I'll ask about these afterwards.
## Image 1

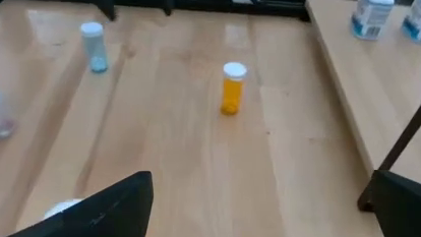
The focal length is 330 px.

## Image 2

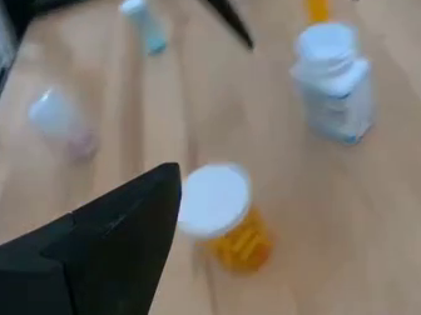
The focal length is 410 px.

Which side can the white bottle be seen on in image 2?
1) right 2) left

1

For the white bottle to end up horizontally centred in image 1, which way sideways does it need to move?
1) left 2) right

1

